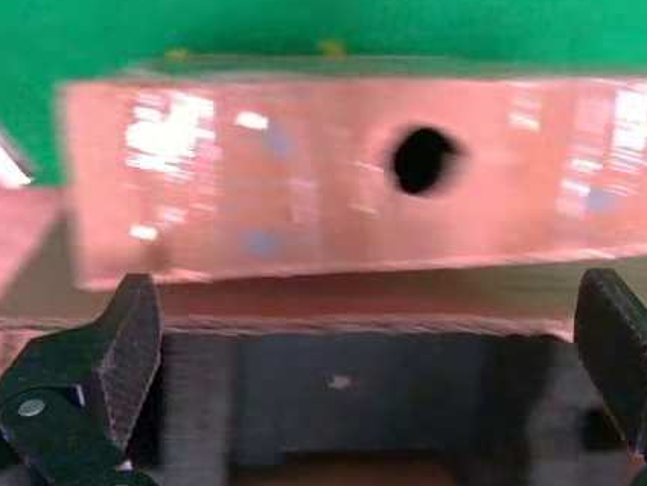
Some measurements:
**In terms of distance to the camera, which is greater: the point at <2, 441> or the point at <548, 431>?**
the point at <548, 431>

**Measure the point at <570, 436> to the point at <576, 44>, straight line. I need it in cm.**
about 22.5 centimeters

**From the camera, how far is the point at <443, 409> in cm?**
about 44.7 centimeters

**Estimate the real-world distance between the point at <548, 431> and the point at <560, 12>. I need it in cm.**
about 23.9 centimeters

